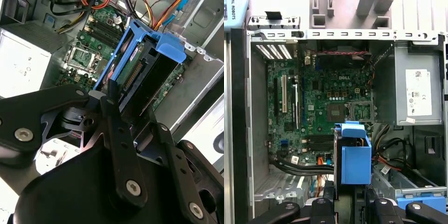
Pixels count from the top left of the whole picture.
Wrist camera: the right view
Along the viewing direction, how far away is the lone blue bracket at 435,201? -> The camera is 0.293 meters from the lone blue bracket at 435,201.
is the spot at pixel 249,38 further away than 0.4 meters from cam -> No
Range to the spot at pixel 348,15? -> About 0.458 meters from the camera.
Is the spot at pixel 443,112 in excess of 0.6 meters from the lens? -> No
